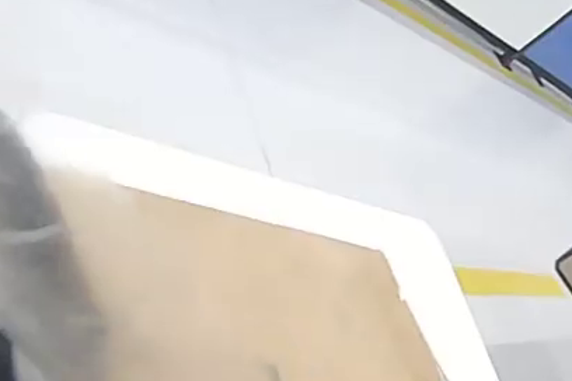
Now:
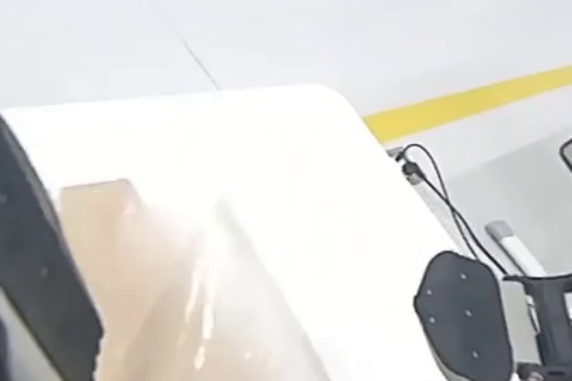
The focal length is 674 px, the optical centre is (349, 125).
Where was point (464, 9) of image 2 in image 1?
[503, 193]
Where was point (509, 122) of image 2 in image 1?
[519, 313]
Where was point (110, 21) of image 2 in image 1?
[203, 98]
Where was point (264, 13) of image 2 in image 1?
[331, 136]
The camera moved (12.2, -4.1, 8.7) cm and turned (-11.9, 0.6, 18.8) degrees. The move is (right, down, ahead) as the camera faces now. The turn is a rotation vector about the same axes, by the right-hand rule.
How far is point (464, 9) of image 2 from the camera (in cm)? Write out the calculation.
In image 1: (503, 193)
Lens distortion: small
With the camera's turn undone = (503, 193) rotated by (11.9, -0.6, -18.8) degrees = (488, 2)
Disparity in x = 488 - 464 = 24 px
Pixels from centre = 488 - 349 = 139 px
Depth = (focal length * move right - pixels from centre * move ahead) / disparity = (674 * 12.2 - 139 * 8.7) / 24 = (8222.8 - 1209.3) / 24 = 7013.5 / 24 = 292.2 cm
